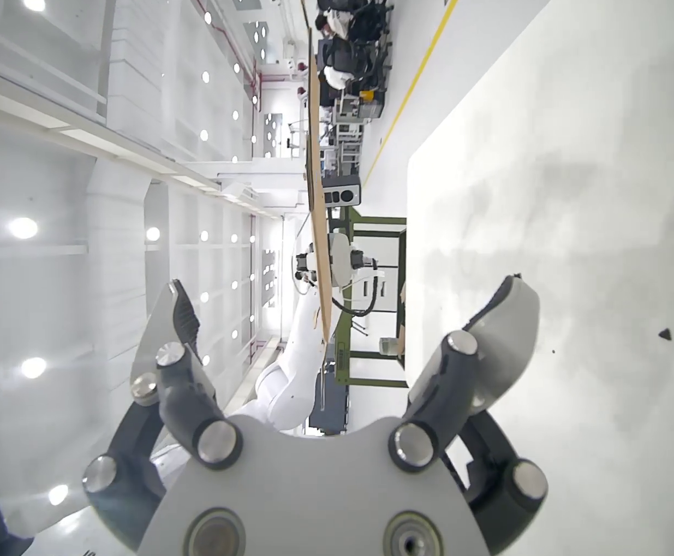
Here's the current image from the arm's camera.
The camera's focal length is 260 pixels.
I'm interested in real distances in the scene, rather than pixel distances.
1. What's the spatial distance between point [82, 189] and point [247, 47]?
481 centimeters
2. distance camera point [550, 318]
24 centimeters
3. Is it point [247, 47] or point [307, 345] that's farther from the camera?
Point [247, 47]
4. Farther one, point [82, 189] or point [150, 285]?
Point [150, 285]
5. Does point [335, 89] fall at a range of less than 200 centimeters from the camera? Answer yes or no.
No
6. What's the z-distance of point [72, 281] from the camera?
318 centimeters
